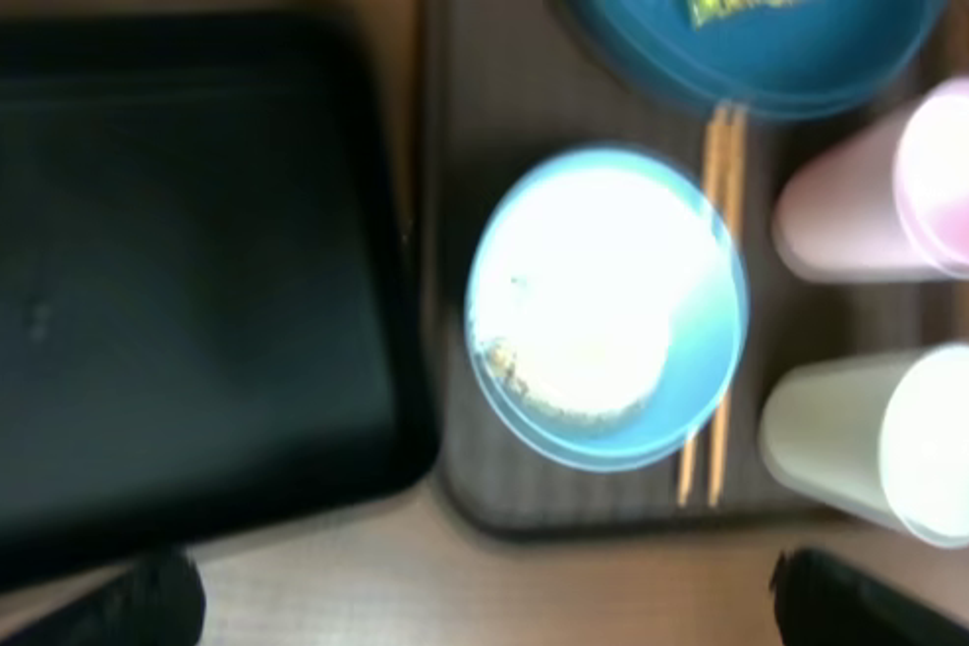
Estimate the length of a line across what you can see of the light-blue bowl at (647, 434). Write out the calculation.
True span ≈ 12.8 cm
Edges: (557, 459), (657, 157)
Apparent span = √((657 - 557)² + (459 - 157)²) = 318 px
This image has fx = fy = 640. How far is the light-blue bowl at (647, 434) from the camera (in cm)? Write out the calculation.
Depth = focal length × true span / apparent span = 640 × 12.8 / 318 = 25.8 cm
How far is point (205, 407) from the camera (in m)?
0.253
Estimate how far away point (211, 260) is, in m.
0.254
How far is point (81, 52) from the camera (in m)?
0.229
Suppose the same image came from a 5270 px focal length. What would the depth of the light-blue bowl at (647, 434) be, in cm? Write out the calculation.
Depth = focal length × true span / apparent span = 5270 × 12.8 / 318 = 212.1 cm
